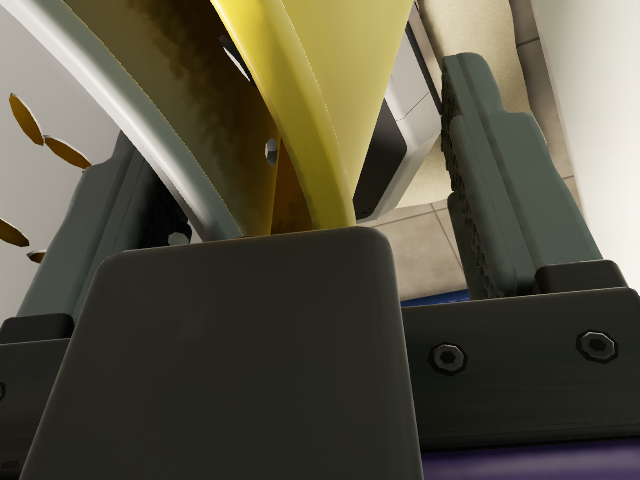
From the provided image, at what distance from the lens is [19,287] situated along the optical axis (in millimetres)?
237

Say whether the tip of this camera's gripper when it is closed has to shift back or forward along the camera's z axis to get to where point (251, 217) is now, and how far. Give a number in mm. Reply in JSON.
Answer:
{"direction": "back", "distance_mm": 30}

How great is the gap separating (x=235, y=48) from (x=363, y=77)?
0.04 m

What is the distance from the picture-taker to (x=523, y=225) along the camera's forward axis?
95 millimetres

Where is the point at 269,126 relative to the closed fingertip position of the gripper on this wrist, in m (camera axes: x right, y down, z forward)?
(-0.011, 0.002, 0.000)

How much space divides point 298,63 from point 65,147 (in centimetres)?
25.6

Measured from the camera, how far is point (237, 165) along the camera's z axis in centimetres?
12.0

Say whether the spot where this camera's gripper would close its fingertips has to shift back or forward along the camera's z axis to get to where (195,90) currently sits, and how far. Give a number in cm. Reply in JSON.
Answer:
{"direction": "back", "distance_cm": 4.6}

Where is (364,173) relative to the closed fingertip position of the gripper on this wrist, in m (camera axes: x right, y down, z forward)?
(0.077, -0.077, 0.776)

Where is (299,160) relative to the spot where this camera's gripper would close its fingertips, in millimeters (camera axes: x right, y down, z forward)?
(-1, 19, -51)

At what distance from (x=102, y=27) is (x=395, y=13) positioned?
0.14 m

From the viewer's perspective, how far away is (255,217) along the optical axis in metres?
0.13

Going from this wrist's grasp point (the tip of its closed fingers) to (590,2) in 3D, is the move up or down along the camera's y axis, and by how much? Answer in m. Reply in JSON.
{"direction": "up", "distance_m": 0.137}

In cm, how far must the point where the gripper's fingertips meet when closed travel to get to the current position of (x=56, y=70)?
16.5

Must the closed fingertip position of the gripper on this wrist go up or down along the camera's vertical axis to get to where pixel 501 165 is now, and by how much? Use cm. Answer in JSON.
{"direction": "down", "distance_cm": 1.9}

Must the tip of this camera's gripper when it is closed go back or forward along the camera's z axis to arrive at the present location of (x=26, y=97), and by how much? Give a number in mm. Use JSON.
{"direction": "forward", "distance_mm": 96}

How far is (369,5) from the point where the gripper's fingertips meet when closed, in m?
0.04

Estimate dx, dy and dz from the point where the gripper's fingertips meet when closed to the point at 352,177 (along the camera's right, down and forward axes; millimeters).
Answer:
(12, 15, 8)

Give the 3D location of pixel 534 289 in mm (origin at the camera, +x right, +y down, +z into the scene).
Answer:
(34, 8, 89)

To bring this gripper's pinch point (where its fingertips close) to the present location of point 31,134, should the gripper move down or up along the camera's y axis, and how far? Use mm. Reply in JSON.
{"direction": "up", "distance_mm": 25}
